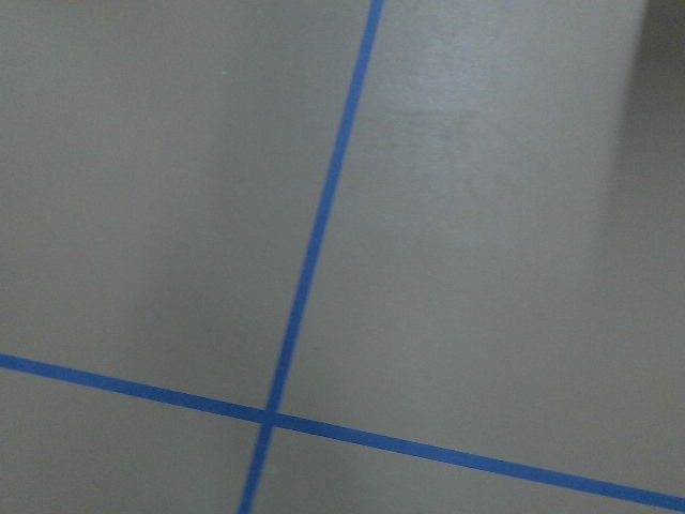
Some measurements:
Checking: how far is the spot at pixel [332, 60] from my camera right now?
0.390 m.
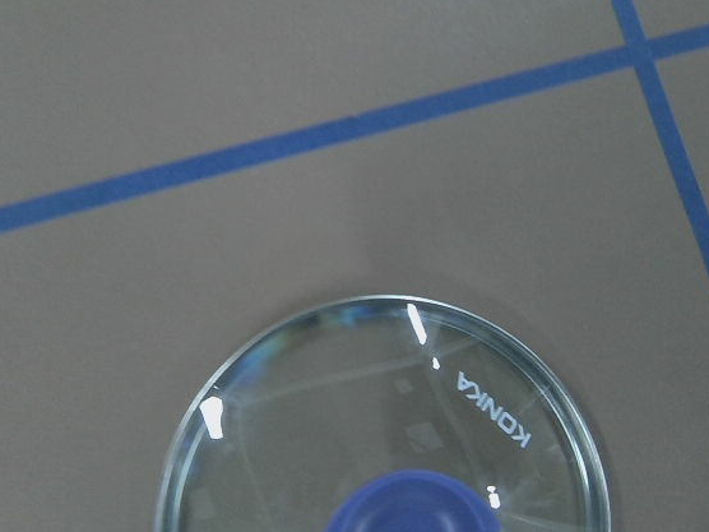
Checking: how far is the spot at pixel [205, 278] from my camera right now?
0.240 m.
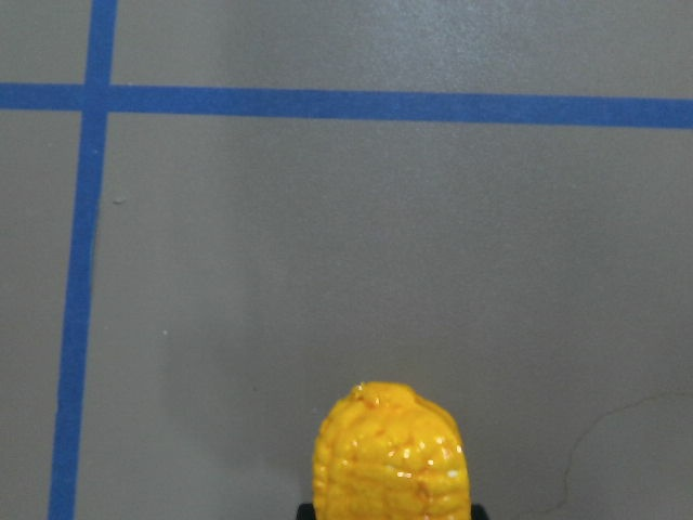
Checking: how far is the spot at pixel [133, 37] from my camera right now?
0.185 m.
